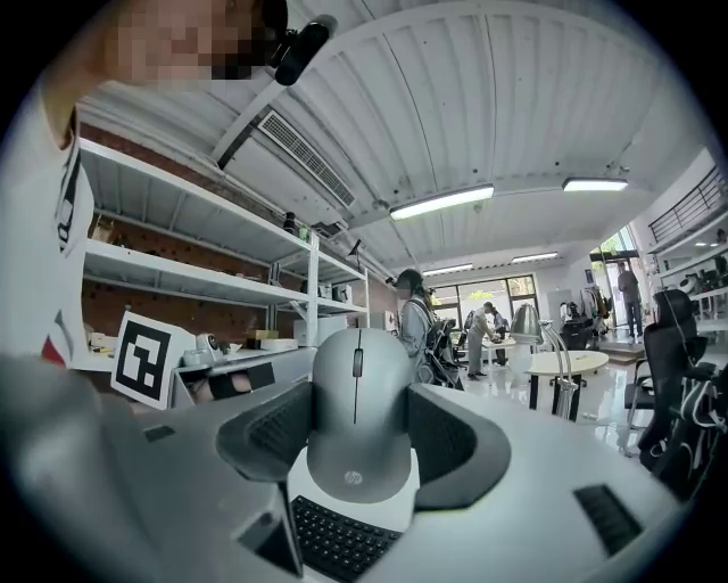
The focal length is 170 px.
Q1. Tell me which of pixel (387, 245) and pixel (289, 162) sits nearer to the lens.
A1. pixel (289, 162)

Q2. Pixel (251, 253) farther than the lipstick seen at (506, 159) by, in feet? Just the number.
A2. No lipstick visible.

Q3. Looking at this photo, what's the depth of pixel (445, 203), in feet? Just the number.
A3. 5.5

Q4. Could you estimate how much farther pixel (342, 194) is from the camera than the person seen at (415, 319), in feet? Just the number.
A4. 2.2

